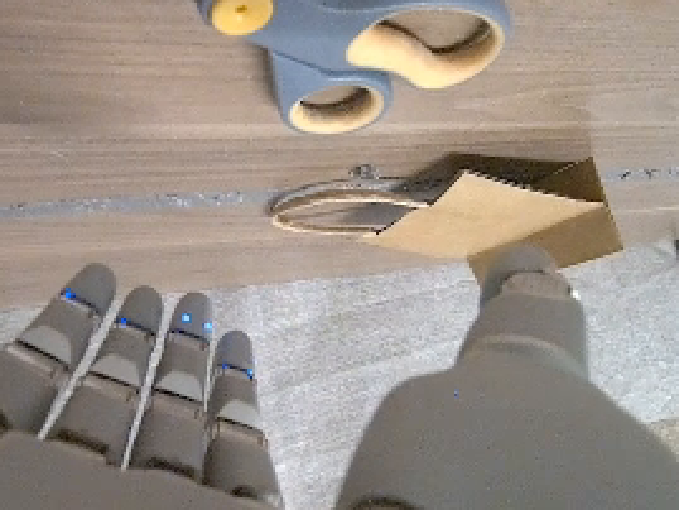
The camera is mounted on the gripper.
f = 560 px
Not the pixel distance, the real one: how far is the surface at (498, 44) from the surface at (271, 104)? 8.5cm
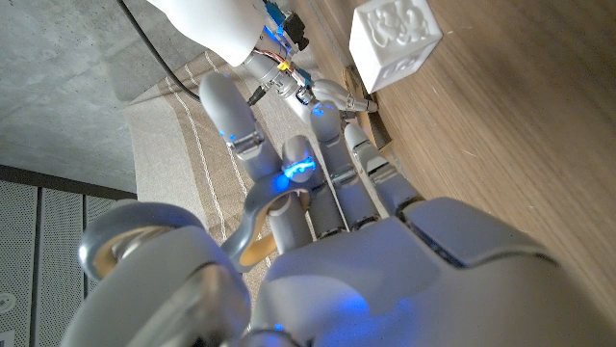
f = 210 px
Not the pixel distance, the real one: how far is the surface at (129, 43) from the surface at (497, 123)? 110.6cm
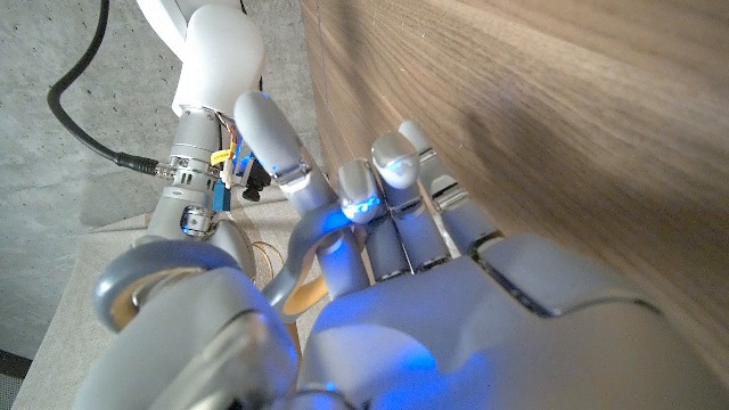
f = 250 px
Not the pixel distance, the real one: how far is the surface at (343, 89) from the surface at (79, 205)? 96.4cm
